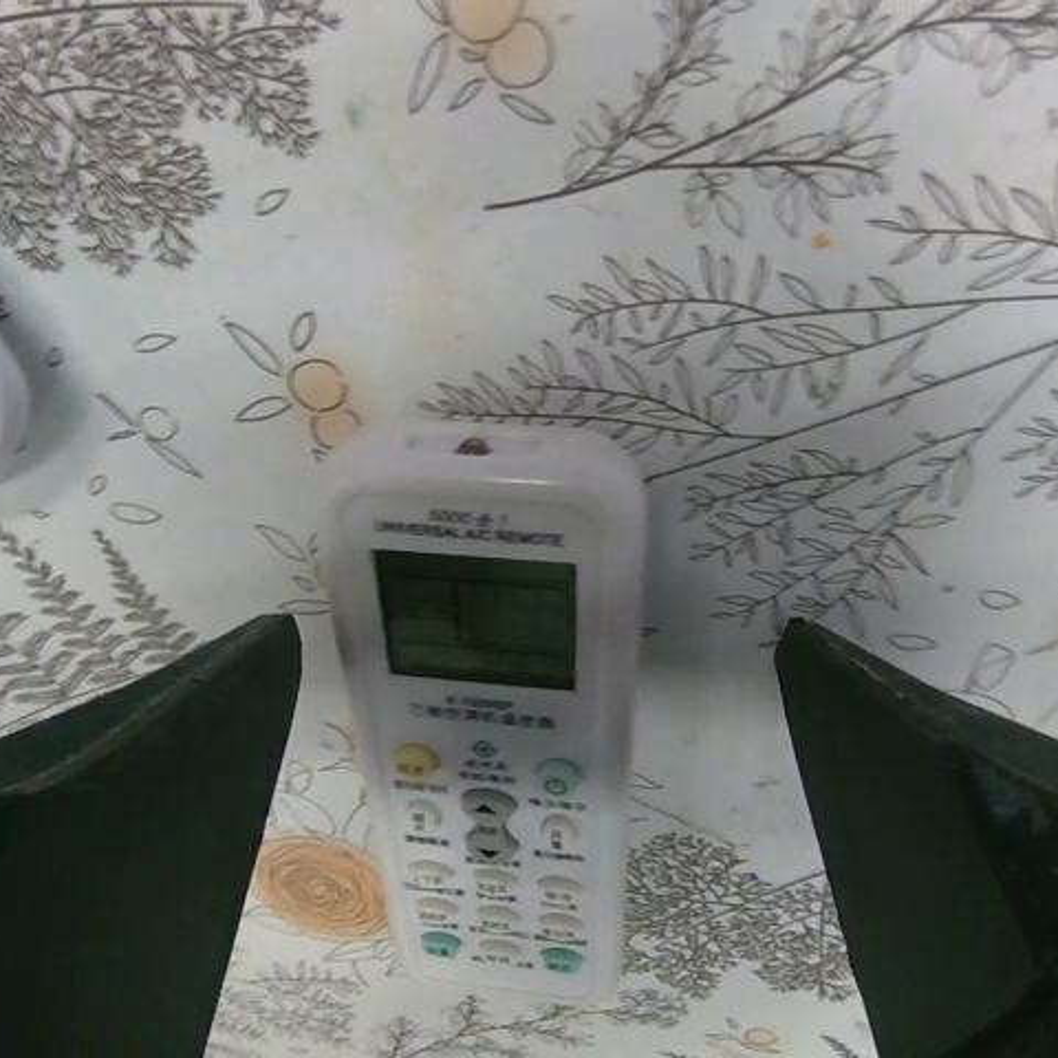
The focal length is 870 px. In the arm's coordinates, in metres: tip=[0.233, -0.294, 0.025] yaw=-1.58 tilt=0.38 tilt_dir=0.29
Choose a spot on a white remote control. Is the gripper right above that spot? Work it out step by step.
White remote control: pixel (483, 545)
Spot straight below the gripper: (539, 641)
Gap right in the image ≈ -0.006 m
Gap up in the image ≈ 0.026 m
Image right, in the arm's axes = (cos(yaw), sin(yaw)) = (cos(-1.58), sin(-1.58)) = (-0.009, -1.000)
Image up, in the arm's axes = (-sin(yaw), cos(yaw)) = (1.000, -0.009)
Move = gap right × image right + gap up × image up = -0.006 × (-0.009, -1.000) + 0.026 × (1.000, -0.009) = (0.026, 0.006) m
Target = tip + move = (0.233, -0.294) + (0.026, 0.006) = (0.259, -0.288) m
Distance to move = √(0.026² + 0.006²) = 0.027 m
Lined up (within 0.02 m)? 0.027 ≥ 0.02, so no
